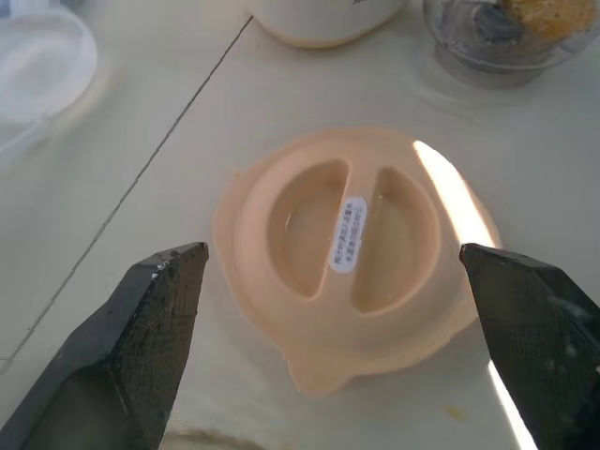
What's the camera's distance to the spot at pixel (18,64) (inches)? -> about 10.8 in
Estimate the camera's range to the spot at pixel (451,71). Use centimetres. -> about 23.8 cm
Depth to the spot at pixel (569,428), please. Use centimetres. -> about 6.1 cm
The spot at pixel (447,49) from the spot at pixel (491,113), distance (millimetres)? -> about 49 mm
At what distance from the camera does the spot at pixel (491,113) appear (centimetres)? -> about 22.3 cm
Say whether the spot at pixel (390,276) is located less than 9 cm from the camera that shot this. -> no
